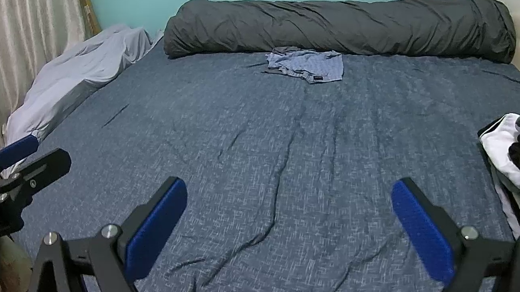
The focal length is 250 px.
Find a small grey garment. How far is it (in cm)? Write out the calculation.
Position in the image: (315, 67)
Edge pixels: (267, 61), (342, 69)
Apparent size = √((342 − 267)² + (69 − 61)²) = 75 px
Physical size ≈ 29.4 cm
Distance from the camera = focal length × physical size / apparent size = 250 × 29.4 / 75 = 98.0 cm
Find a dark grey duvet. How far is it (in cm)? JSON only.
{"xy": [289, 252], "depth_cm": 37.9}
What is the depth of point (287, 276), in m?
0.34
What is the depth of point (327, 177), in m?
0.50
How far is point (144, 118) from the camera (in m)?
0.73
